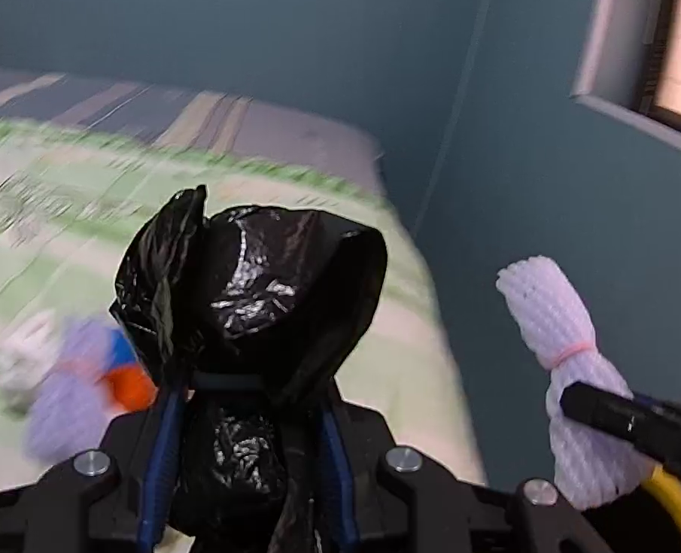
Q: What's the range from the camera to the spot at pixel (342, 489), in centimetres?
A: Roughly 7.6cm from the viewpoint.
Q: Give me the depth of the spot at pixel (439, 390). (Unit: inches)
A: 19.3in, roughly.
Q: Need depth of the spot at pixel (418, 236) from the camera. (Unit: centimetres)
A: 191.0cm from the camera.
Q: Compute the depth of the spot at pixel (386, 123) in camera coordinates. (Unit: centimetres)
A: 173.9cm from the camera.
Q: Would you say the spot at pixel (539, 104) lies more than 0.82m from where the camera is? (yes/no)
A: Yes.
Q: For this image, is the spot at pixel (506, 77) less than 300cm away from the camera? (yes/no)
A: Yes.
